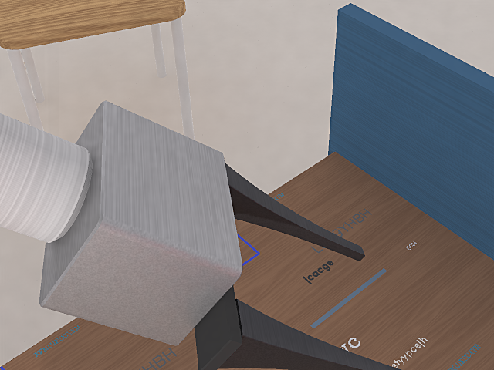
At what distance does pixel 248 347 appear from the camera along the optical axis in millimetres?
287

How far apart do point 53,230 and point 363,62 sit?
1.846ft

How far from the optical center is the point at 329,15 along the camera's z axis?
8.136 feet

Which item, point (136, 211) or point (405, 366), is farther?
point (405, 366)

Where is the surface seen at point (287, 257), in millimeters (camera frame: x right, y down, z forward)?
(44, 79, 785)

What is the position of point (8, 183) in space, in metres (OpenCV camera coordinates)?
(-0.088, -0.001, 0.266)

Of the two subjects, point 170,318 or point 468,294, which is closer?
point 170,318

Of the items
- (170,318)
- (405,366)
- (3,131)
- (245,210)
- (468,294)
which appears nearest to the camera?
(3,131)

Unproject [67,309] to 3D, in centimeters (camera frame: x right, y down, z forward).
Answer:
(-7.1, 4.9, 28.3)

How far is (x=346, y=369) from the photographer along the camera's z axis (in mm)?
322

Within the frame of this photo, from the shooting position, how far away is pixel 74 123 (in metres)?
2.099

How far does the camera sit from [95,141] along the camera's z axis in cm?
30.0

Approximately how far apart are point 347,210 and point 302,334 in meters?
0.529

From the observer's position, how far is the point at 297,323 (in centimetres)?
72.4

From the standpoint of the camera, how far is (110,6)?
5.507 feet

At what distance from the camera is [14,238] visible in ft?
5.856

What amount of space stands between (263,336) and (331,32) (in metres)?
2.204

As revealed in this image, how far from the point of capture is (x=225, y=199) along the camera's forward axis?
312mm

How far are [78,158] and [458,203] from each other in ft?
1.880

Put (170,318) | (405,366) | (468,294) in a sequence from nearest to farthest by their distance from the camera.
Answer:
(170,318), (405,366), (468,294)

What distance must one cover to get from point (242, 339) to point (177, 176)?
74mm

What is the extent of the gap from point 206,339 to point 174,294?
2.3 centimetres

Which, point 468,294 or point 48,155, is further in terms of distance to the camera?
point 468,294
